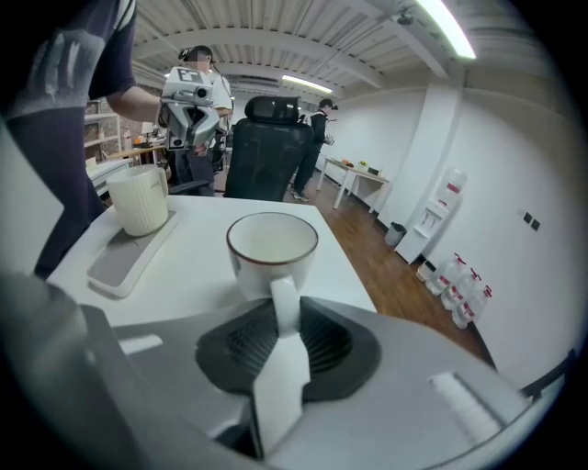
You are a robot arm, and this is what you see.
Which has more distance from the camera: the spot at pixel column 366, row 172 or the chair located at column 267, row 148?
In this photo, of the chair located at column 267, row 148 and the spot at pixel column 366, row 172, the more distant one is the spot at pixel column 366, row 172.
